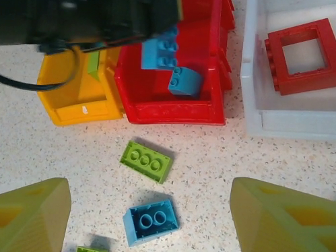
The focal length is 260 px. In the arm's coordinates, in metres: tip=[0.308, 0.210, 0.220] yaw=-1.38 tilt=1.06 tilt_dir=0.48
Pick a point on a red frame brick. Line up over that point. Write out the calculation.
Red frame brick: at (303, 57)
Where the gripper would land: (249, 225)
Error right in the picture ≈ 0.092 m
Error up in the picture ≈ 0.166 m
Picture right, in the arm's axes = (cos(yaw), sin(yaw)) = (cos(-1.38), sin(-1.38)) = (0.190, -0.982)
Picture up, in the arm's axes = (-sin(yaw), cos(yaw)) = (0.982, 0.190)
Move = error right × picture right + error up × picture up = 0.092 × (0.190, -0.982) + 0.166 × (0.982, 0.190) = (0.180, -0.059) m
New position = tip + move = (0.308, 0.210) + (0.180, -0.059) = (0.488, 0.151) m
Length of the move = √(0.180² + (-0.059)²) = 0.189 m
Lined up to begin with (within 0.02 m)? 0.189 ≥ 0.02, so no
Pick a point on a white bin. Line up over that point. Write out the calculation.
White bin: at (253, 30)
Where the gripper would land: (249, 225)
Error right in the picture ≈ 0.049 m
Error up in the picture ≈ 0.162 m
Picture right, in the arm's axes = (cos(yaw), sin(yaw)) = (cos(-1.38), sin(-1.38)) = (0.190, -0.982)
Picture up, in the arm's axes = (-sin(yaw), cos(yaw)) = (0.982, 0.190)
Move = error right × picture right + error up × picture up = 0.049 × (0.190, -0.982) + 0.162 × (0.982, 0.190) = (0.168, -0.017) m
New position = tip + move = (0.308, 0.210) + (0.168, -0.017) = (0.476, 0.193) m
Length of the move = √(0.168² + (-0.017)²) = 0.169 m
Lined up to begin with (within 0.02 m)? 0.169 ≥ 0.02, so no
